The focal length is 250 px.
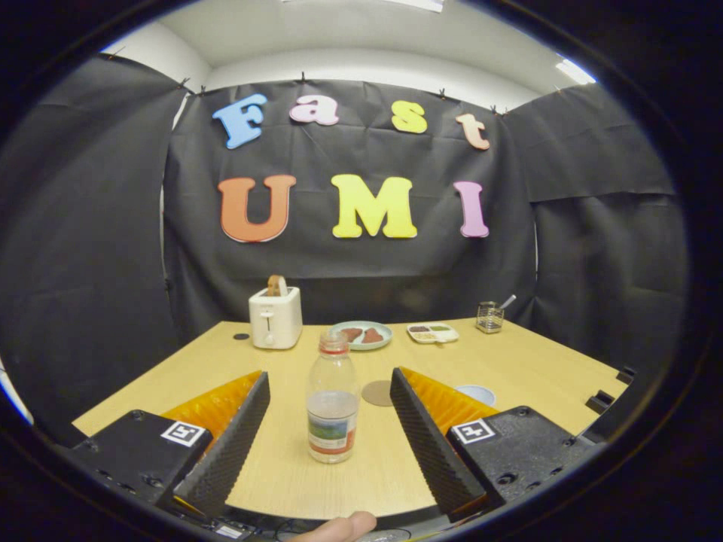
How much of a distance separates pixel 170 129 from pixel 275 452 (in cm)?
137.9

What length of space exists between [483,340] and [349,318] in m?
0.510

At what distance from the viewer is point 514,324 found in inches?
31.60

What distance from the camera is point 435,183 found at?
102.7cm

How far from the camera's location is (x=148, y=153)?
0.608 m

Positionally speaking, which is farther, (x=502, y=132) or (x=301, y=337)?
(x=502, y=132)

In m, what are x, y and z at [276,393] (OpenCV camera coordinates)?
(-0.152, 0.264, 0.390)

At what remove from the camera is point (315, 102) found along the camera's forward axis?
0.929 meters

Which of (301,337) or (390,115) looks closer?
(301,337)

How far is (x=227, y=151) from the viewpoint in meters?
0.853

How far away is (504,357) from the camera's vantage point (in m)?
0.530

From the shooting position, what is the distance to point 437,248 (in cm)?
100.9

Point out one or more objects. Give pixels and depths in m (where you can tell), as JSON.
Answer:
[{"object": "white toaster", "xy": [275, 318], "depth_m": 0.614}, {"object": "round brown coaster", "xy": [377, 393], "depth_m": 0.405}, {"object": "plate", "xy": [365, 339], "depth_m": 0.695}, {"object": "cup", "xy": [476, 394]}, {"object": "white ceiling", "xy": [366, 38]}, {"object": "bench", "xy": [517, 369], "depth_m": 0.449}]

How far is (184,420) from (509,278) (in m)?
1.319

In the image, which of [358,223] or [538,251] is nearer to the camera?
[358,223]

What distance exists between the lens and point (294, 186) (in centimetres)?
91.6

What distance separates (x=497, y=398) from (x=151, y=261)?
116.7 cm

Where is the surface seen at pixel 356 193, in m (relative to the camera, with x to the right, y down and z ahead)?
(-0.013, -0.360, 0.962)
